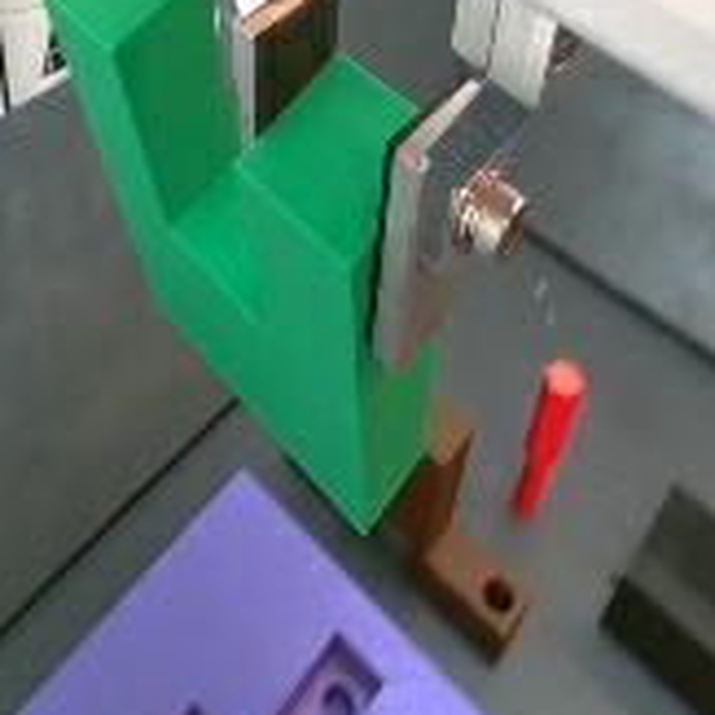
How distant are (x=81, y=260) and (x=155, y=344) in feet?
0.220

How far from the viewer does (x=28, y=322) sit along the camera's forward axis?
1.396 feet

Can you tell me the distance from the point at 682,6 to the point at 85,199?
0.442m

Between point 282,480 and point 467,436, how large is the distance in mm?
154

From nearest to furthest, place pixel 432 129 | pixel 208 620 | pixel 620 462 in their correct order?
pixel 432 129 < pixel 208 620 < pixel 620 462

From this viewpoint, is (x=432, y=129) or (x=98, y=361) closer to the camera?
(x=432, y=129)

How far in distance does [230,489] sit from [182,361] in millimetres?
107

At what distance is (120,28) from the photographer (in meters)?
0.159

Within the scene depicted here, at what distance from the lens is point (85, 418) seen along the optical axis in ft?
1.466

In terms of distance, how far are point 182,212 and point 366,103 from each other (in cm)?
7.4

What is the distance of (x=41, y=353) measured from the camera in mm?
430

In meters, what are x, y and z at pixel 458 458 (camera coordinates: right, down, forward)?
(0.058, 0.044, 0.402)

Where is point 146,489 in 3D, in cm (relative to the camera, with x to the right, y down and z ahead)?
(-15.1, 7.1, 47.9)

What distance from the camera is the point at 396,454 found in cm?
19.5

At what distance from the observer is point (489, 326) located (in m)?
0.599

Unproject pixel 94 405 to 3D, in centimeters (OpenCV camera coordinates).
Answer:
(-17.8, 2.4, 45.1)

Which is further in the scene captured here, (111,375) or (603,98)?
(603,98)

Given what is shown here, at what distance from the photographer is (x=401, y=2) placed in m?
0.649

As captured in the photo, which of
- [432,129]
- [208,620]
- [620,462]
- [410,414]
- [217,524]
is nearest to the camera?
[432,129]

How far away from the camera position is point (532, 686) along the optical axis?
0.428 metres

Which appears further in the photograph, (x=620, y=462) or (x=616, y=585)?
(x=620, y=462)

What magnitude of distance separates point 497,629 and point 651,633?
9.5cm

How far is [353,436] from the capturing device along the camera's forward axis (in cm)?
17.1
